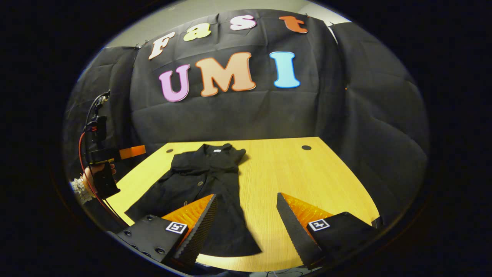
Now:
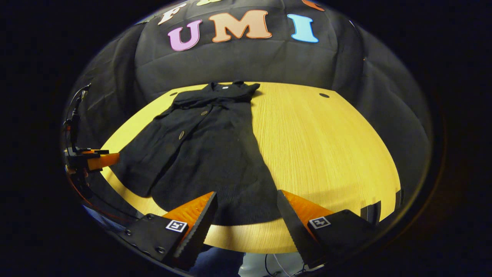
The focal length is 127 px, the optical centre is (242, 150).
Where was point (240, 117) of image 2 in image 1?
[229, 192]
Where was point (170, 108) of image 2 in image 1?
[169, 172]
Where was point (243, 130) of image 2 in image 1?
[231, 205]
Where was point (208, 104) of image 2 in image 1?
[202, 174]
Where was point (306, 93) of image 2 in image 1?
[289, 149]
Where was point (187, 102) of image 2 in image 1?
[184, 169]
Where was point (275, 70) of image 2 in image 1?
[260, 126]
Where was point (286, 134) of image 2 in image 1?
[266, 203]
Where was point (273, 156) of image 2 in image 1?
[255, 223]
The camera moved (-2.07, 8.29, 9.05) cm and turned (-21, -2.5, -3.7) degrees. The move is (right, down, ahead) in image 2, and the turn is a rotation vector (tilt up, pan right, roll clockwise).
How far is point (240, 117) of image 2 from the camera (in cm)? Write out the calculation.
In image 1: (229, 192)
Lens distortion: too large to triangulate
Estimated depth ≈ 29.8 cm
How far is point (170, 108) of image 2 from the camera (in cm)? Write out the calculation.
In image 1: (169, 172)
Lens distortion: too large to triangulate
Estimated depth ≈ 38.8 cm
